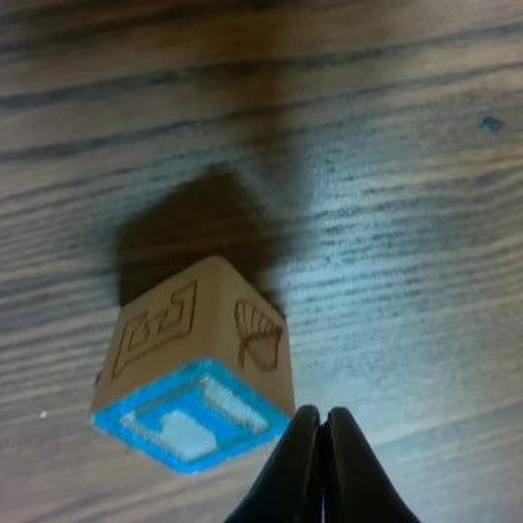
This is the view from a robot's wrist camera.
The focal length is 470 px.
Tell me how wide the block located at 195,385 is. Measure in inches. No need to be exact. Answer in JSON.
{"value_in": 2}
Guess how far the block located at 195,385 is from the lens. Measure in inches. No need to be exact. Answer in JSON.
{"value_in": 3}
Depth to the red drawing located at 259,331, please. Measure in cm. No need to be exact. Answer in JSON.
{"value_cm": 11}
